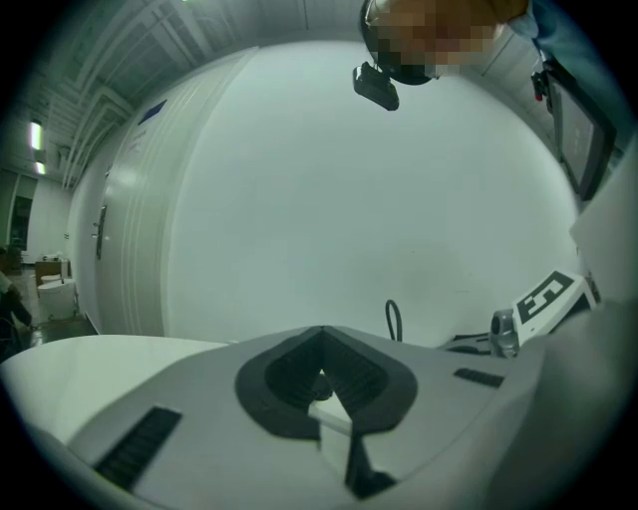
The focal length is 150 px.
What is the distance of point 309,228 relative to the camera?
0.309m

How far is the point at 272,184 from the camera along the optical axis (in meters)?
0.313

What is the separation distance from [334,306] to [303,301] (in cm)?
6.5

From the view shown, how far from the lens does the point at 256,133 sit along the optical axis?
318 mm

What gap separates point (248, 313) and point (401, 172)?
1.582ft

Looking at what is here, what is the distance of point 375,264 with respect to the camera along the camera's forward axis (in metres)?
0.305

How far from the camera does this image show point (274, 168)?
31.4 centimetres

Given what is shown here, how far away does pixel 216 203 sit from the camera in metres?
0.314

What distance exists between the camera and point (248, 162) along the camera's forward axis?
31.6cm

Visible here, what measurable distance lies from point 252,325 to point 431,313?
1.373 feet

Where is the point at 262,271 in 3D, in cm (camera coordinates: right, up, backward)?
(-12.0, -3.6, -30.8)

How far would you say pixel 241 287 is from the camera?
307mm

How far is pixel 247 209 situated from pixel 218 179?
128 millimetres

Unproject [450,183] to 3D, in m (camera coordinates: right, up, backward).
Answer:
(0.350, 0.190, -0.304)

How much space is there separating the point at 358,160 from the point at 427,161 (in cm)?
19.4

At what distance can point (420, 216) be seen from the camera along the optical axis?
30.5 centimetres

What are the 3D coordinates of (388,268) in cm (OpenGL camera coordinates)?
(14.8, -3.0, -30.4)

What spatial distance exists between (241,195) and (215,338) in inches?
13.99
